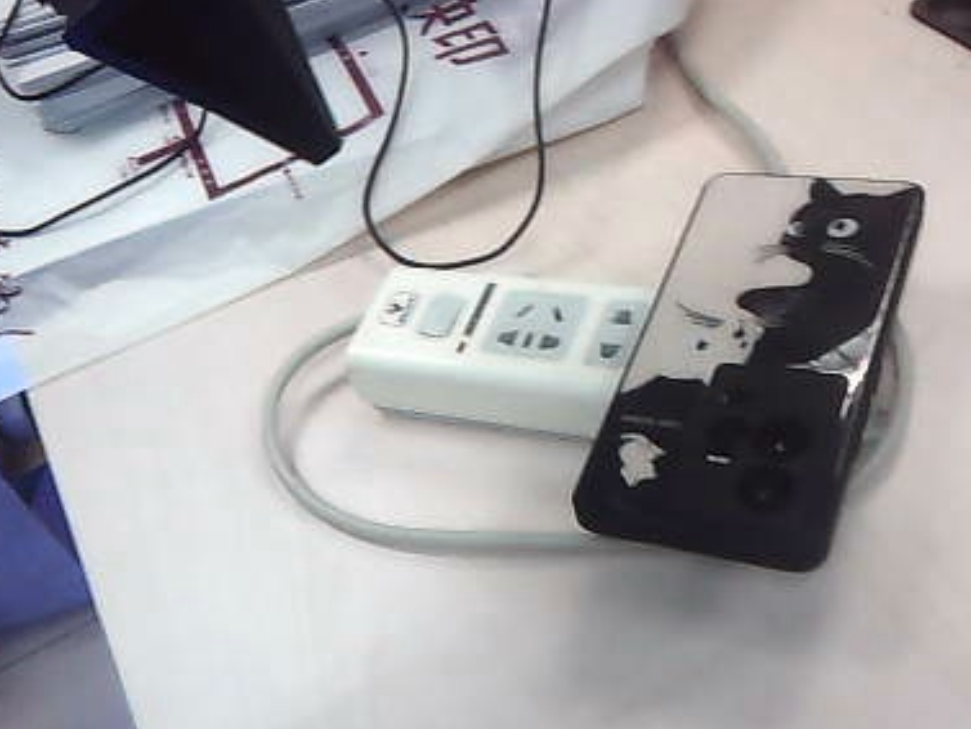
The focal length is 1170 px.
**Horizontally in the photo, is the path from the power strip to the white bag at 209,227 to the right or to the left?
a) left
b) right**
a)

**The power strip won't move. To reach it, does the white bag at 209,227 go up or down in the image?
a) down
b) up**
a)

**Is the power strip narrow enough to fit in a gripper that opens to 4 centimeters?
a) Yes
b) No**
b)

